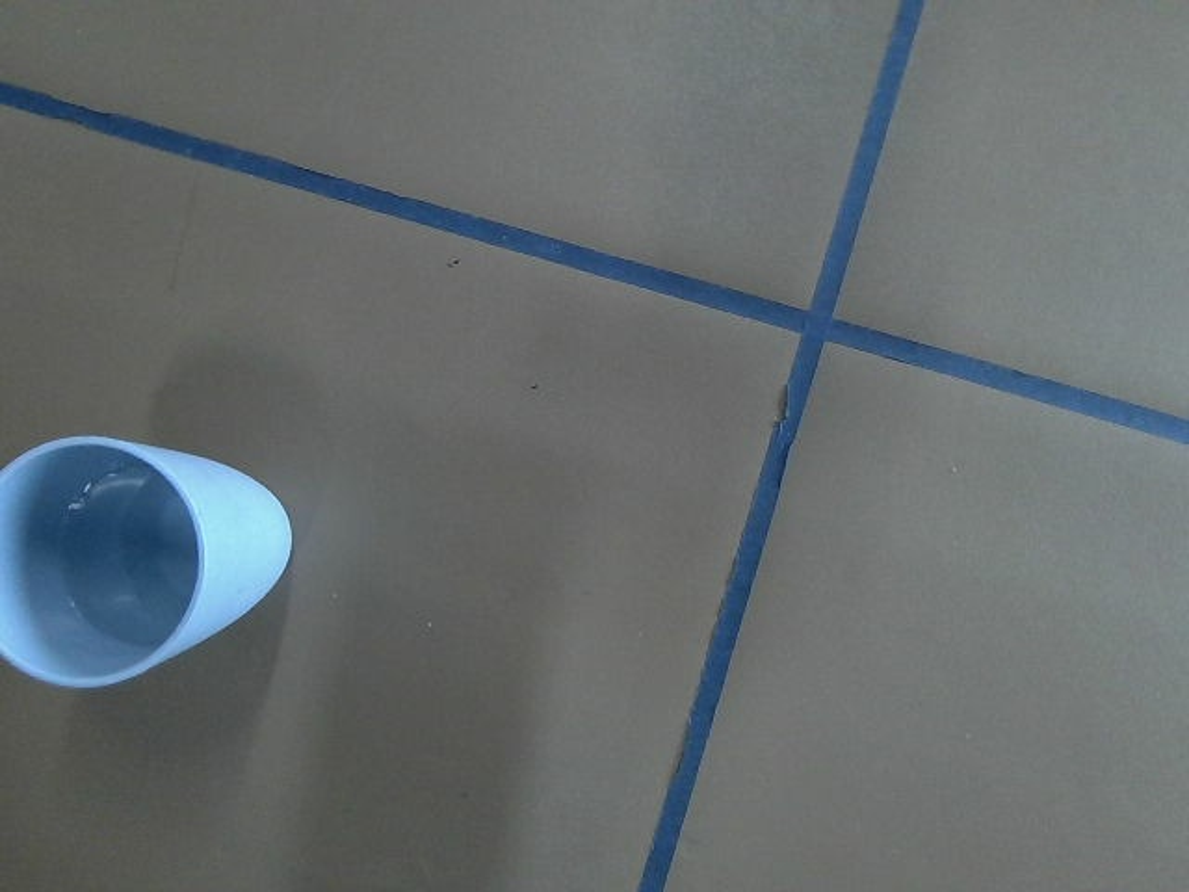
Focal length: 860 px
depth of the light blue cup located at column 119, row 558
13.4 in.
